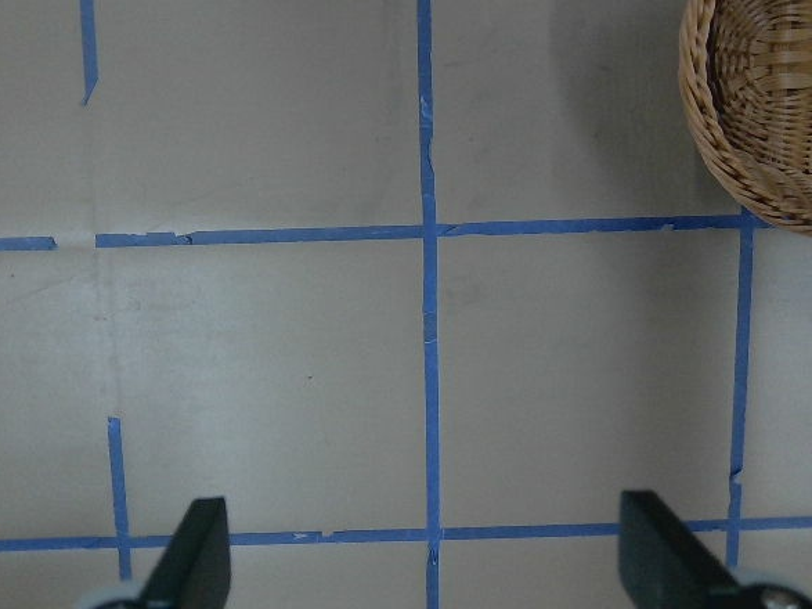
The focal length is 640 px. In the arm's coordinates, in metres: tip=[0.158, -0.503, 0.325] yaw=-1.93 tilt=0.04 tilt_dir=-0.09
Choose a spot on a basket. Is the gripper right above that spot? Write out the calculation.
Basket: pixel (746, 33)
Going straight down, the gripper lands at: (394, 330)
Gap right in the image ~ 0.249 m
Gap up in the image ~ 0.209 m
Image right, in the arm's axes = (cos(yaw), sin(yaw)) = (cos(-1.93), sin(-1.93)) = (-0.352, -0.936)
Image up, in the arm's axes = (-sin(yaw), cos(yaw)) = (0.936, -0.352)
Move = gap right * image right + gap up * image up = 0.249 * (-0.352, -0.936) + 0.209 * (0.936, -0.352) = (0.108, -0.307) m
Goal = tip + move = (0.158, -0.503) + (0.108, -0.307) = (0.266, -0.810) m
Distance to move = sqrt(0.108**2 + (-0.307)**2) = 0.325 m
Lined up (within 0.02 m)? 0.325 >= 0.02, so no
